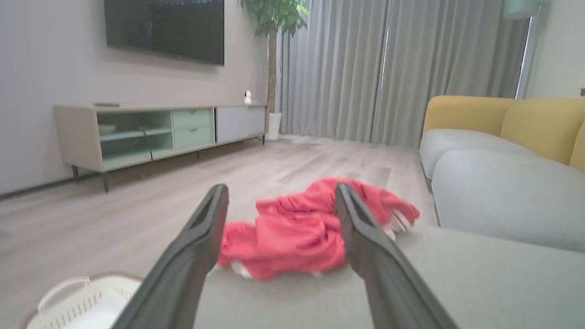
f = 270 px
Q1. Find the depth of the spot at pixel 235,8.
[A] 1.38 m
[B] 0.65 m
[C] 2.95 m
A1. C

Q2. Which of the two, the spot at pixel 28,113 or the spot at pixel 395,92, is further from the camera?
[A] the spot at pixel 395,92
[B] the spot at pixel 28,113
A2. A

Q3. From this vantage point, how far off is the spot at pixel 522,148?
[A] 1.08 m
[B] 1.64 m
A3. B

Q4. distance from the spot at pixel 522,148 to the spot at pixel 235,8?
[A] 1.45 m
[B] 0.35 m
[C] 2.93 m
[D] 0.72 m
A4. C

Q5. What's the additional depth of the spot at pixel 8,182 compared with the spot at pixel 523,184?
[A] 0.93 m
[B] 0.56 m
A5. B

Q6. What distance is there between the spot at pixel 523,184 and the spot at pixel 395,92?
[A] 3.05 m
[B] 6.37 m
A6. A

